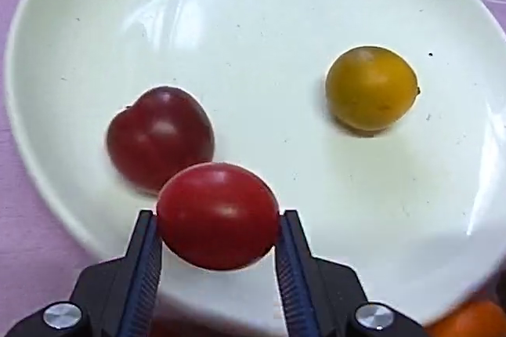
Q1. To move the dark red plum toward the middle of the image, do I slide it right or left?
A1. right

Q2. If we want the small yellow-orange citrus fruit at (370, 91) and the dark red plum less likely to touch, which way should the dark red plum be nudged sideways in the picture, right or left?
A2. left

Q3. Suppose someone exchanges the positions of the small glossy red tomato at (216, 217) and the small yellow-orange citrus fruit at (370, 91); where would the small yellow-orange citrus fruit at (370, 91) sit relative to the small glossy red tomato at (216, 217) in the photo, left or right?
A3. left

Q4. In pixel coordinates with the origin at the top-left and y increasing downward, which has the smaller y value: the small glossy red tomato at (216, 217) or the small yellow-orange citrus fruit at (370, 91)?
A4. the small yellow-orange citrus fruit

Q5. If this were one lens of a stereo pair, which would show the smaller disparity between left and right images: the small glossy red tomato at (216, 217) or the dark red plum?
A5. the dark red plum

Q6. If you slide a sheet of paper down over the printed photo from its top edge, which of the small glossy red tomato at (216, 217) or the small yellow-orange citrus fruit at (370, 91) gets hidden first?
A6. the small yellow-orange citrus fruit

